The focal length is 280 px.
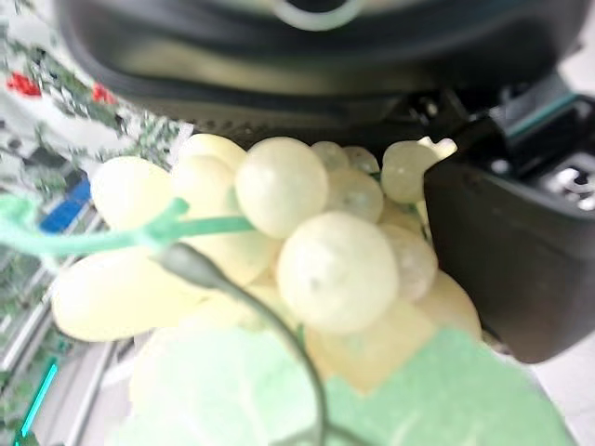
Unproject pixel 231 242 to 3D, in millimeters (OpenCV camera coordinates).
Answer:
(-18, 2, 62)

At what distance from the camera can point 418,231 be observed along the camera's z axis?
8.0cm

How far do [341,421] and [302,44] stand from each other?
7.0 centimetres

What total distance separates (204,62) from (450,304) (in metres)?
0.074

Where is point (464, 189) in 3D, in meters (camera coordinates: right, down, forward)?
(0.033, -0.010, 0.062)

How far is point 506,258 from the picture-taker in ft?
0.208

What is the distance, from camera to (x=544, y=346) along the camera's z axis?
6.8cm

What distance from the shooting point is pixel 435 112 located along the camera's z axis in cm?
6.1

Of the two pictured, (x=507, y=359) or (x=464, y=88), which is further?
(x=507, y=359)

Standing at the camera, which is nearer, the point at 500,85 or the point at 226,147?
the point at 500,85

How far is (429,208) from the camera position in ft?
0.232

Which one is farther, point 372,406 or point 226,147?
point 226,147

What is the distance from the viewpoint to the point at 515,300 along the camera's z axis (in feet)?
0.219

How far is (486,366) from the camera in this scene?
0.056 m

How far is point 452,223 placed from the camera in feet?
0.224

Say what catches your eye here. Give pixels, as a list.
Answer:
- grapes (307, 250)

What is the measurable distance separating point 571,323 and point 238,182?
79mm

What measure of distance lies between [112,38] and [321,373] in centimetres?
7.0
